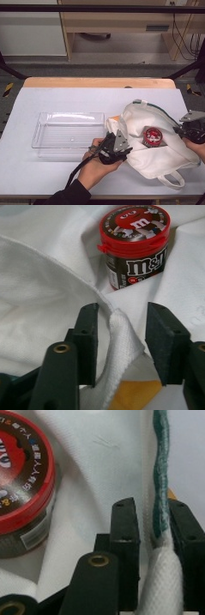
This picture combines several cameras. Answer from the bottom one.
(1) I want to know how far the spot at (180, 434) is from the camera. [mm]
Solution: Around 245 millimetres.
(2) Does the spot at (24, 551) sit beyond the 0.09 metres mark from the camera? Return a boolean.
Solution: True
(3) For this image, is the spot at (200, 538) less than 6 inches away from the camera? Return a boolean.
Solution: True
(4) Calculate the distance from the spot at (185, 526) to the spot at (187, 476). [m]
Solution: Around 0.16 metres.
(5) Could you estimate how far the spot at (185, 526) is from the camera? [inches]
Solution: Around 3 inches.
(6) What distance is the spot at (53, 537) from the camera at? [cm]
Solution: Around 17 centimetres.
